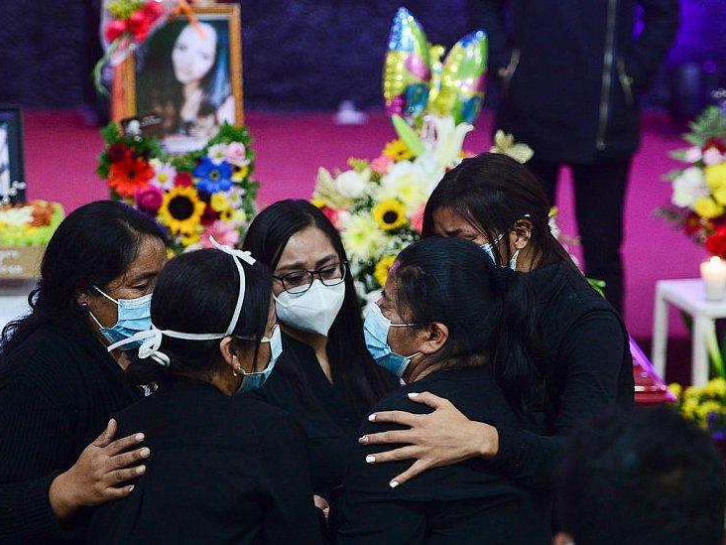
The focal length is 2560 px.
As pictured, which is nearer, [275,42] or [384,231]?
[384,231]

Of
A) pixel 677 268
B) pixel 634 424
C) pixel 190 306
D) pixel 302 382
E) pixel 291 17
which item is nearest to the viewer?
pixel 634 424

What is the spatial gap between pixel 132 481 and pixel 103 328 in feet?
2.29

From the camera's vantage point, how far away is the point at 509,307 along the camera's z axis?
12.8 feet

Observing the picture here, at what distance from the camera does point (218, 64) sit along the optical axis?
7501mm

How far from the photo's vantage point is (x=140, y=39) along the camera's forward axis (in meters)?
7.29

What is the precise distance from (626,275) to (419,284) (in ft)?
24.1

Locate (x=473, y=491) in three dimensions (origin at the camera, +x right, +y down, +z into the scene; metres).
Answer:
(0.16, 0.31, 3.66)

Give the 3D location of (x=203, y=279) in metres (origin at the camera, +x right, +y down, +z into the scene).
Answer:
(-0.23, 0.01, 3.67)

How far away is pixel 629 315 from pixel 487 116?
6566 millimetres

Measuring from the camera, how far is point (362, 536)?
11.5ft

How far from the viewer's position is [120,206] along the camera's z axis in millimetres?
4509

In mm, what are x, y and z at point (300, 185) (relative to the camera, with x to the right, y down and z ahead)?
(-323, -447, 13118)

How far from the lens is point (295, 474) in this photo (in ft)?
11.9

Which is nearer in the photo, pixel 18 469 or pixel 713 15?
pixel 18 469

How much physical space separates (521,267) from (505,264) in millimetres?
33

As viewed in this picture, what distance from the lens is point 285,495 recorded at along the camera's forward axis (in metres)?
3.58

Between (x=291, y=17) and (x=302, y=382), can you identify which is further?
(x=291, y=17)

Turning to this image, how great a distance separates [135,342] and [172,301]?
73 centimetres

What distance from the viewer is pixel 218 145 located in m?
6.86

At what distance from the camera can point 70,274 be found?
4341 mm

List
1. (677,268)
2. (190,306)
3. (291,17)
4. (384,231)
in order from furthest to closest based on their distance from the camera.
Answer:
(291,17), (677,268), (384,231), (190,306)

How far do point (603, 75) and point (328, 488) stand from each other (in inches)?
162
